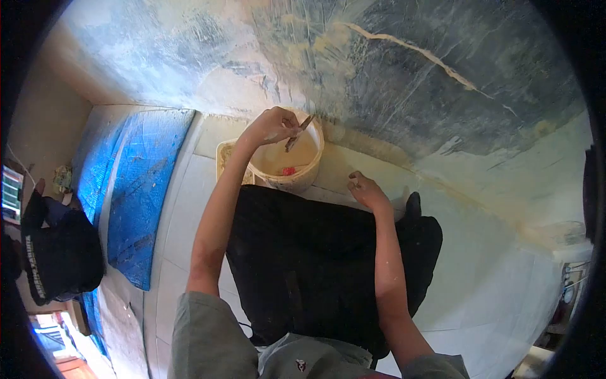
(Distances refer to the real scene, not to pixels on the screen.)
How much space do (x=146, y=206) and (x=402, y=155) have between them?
0.903 meters

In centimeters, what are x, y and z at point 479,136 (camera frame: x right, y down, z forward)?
(39.8, -12.7, 27.7)

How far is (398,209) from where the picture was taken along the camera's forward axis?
543mm

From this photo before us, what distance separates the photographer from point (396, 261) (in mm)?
348

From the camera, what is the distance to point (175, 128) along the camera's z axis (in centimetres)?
61.5

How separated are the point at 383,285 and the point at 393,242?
9.1 centimetres

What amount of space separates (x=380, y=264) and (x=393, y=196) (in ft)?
0.871

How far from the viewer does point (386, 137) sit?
0.461 metres

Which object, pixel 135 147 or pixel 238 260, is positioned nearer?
pixel 238 260

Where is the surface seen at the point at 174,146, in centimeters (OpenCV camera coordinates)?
(-47.7, -17.9, 60.7)

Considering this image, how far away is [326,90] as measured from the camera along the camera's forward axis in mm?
379

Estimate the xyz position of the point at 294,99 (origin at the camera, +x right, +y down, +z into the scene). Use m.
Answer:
(-0.014, -0.236, 0.446)

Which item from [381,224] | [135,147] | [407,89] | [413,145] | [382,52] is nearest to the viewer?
[382,52]

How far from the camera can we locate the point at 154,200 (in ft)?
1.874

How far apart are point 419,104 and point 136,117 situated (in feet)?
3.648

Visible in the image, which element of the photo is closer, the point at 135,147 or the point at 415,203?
the point at 415,203

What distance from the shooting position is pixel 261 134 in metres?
0.312

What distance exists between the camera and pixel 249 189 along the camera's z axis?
1.448 ft

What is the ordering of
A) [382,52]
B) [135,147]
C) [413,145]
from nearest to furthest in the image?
[382,52], [413,145], [135,147]

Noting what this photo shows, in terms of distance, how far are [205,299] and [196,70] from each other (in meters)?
0.534

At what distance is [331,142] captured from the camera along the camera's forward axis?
1.919 feet

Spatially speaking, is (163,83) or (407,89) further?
(163,83)

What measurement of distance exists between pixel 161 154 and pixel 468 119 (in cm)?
94.8
